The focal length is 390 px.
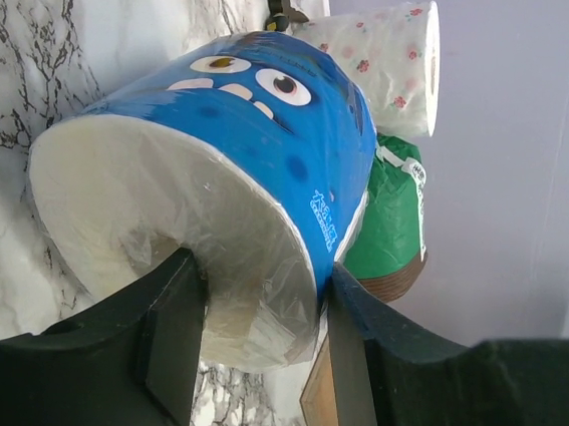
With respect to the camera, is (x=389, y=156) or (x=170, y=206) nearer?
(x=170, y=206)

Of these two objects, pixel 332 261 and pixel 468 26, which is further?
pixel 468 26

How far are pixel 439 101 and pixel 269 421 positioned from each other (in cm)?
37.9

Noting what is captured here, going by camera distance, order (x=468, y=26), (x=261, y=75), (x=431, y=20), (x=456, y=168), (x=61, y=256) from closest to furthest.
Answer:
1. (x=261, y=75)
2. (x=61, y=256)
3. (x=431, y=20)
4. (x=468, y=26)
5. (x=456, y=168)

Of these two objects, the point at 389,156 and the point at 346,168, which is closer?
the point at 346,168

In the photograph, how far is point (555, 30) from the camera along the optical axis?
0.371 metres

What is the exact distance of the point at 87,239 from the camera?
13.9 cm

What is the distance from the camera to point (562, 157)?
1.385ft

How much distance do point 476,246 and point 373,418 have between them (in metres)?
0.516

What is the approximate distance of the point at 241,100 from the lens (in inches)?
4.71

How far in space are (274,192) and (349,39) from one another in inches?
10.19

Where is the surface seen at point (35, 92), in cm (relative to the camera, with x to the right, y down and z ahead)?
(-9.4, -4.5, 14.9)

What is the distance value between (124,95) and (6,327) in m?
0.097

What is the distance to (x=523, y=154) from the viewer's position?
1.434 feet

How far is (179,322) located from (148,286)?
16 mm

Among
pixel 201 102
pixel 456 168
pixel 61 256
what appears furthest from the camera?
pixel 456 168

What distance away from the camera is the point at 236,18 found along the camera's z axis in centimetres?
26.6

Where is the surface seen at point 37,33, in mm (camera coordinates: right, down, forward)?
(-93, -68, 149)

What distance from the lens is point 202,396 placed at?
0.335 feet

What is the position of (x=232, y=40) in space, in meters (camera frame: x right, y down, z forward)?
(-0.022, -0.072, 0.165)

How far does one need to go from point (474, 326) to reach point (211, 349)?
575mm

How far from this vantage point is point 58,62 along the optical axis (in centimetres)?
15.6

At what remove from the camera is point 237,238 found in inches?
4.48
